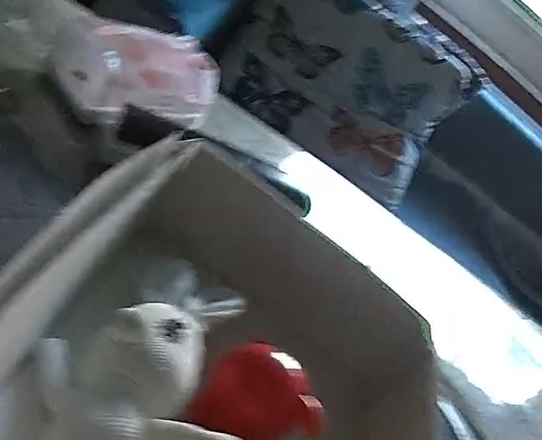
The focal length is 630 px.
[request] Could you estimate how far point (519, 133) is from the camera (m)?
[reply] 1.854
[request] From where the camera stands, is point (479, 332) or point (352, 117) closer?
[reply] point (479, 332)
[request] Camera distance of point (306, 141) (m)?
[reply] 1.572
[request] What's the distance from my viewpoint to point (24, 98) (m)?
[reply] 0.437
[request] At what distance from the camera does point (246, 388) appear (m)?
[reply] 0.276
